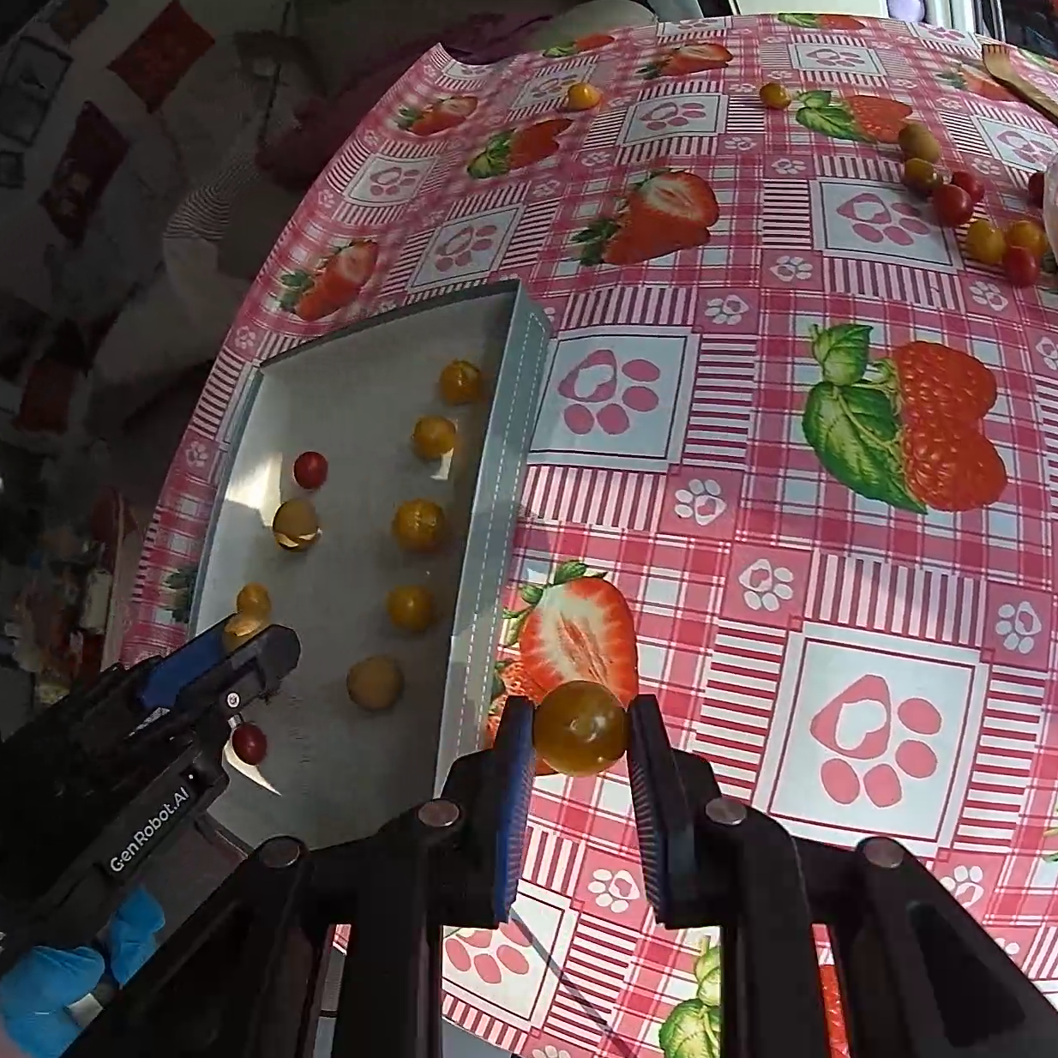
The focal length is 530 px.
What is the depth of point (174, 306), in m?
1.001
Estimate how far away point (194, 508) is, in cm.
29.7
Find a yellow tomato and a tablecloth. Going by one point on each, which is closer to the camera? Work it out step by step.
Yellow tomato: at (580, 726), depth ≈ 11.1 cm
Tablecloth: at (849, 596), depth ≈ 16.4 cm
Depths: 11.1 < 16.4
Closer to the camera: yellow tomato
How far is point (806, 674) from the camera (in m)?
0.165
